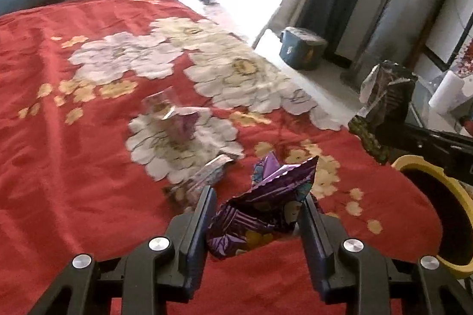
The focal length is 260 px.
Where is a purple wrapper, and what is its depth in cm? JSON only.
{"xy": [261, 215], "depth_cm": 10.4}
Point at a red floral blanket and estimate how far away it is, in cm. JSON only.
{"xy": [66, 170], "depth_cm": 17.7}
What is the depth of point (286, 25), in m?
2.063
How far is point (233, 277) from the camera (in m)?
0.163
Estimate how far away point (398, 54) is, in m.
1.741
